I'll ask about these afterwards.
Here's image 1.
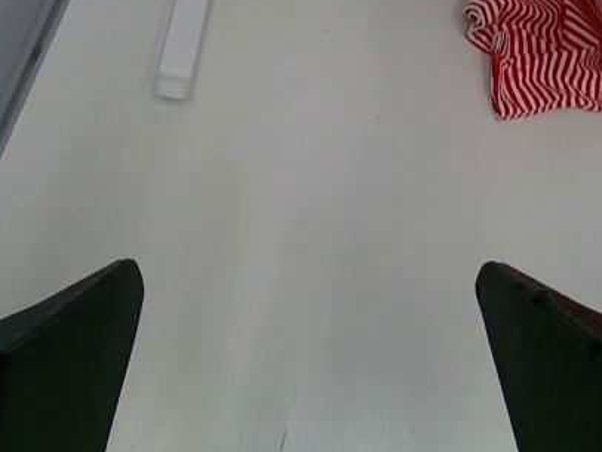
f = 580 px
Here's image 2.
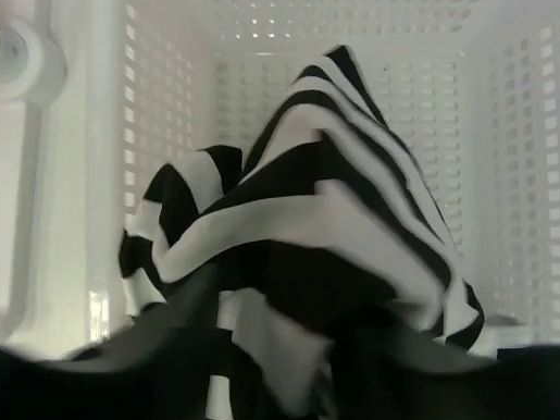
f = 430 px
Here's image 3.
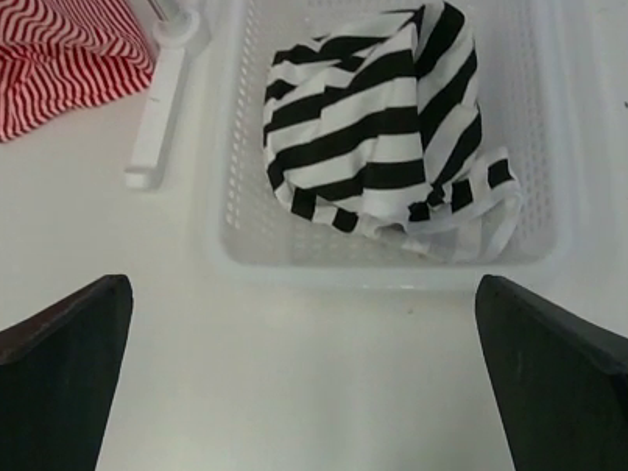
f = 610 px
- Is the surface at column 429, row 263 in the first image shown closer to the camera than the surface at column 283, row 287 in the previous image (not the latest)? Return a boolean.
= false
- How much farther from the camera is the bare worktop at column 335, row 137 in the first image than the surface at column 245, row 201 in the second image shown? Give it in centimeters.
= 39.9
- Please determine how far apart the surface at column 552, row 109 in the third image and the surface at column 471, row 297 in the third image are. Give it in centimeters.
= 16.4
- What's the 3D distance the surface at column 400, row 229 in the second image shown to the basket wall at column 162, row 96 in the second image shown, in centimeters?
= 16.9
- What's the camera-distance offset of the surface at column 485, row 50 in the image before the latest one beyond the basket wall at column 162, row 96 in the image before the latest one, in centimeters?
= 5.2
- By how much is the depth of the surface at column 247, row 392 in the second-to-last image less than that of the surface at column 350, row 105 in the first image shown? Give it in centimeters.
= 41.8
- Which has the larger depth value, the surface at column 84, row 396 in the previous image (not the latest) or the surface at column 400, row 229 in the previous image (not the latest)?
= surface at column 400, row 229 in the previous image (not the latest)
